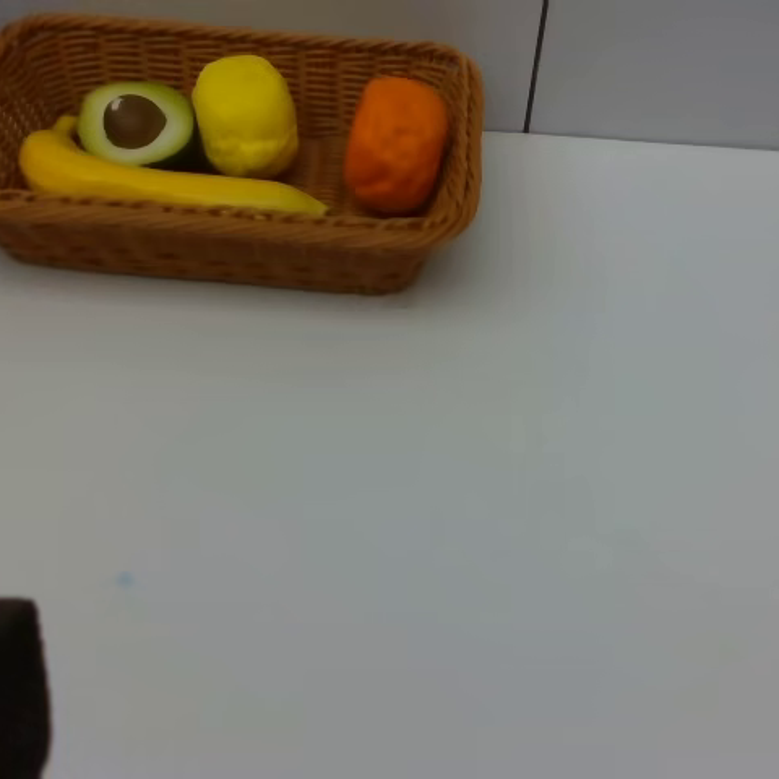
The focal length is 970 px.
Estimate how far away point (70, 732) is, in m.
0.379
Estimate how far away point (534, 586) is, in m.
0.433
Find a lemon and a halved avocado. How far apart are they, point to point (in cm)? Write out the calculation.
Lemon: pixel (242, 98), depth: about 55.1 cm
Halved avocado: pixel (135, 122), depth: about 55.9 cm
Gap in the image plane: about 6.3 cm
Depth gap = 55.9 - 55.1 = 0.8 cm
Straight-line distance = sqrt(gap in the image plane^2 + depth gap^2) = sqrt(6.3^2 + 0.8^2) = 6.4 cm
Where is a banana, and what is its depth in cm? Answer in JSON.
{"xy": [55, 169], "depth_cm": 54.2}
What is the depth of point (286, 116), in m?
0.564
